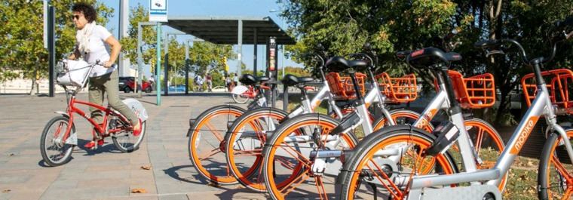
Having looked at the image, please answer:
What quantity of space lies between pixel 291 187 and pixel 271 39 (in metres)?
10.9

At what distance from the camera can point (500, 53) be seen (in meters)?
3.52

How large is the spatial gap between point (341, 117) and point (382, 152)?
140 cm

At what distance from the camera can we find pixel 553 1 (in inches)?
577

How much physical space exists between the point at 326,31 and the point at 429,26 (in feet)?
12.1

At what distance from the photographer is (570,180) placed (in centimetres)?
360

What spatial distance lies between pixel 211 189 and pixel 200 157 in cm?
42

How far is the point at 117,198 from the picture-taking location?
437cm

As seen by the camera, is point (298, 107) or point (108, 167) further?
point (108, 167)

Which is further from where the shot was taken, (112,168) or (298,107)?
(112,168)

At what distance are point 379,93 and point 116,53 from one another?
307cm

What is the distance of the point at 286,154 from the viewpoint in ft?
12.7

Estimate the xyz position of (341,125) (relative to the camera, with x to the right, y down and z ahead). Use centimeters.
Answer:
(36, 17, 372)

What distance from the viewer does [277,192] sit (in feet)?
12.2

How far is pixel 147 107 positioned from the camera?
16.5 meters

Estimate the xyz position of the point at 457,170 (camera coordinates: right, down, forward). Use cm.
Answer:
(95, 39, 310)

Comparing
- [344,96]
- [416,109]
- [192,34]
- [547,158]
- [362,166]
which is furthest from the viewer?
[192,34]

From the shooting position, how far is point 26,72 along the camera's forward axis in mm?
31125

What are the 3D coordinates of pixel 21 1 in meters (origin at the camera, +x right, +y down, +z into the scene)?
(-13.91, -5.18, 29.34)

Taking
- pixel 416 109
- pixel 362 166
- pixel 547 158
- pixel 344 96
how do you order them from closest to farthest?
pixel 362 166
pixel 547 158
pixel 344 96
pixel 416 109

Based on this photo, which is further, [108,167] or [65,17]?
[65,17]

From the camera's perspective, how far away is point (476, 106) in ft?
13.6

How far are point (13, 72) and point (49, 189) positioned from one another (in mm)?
31029
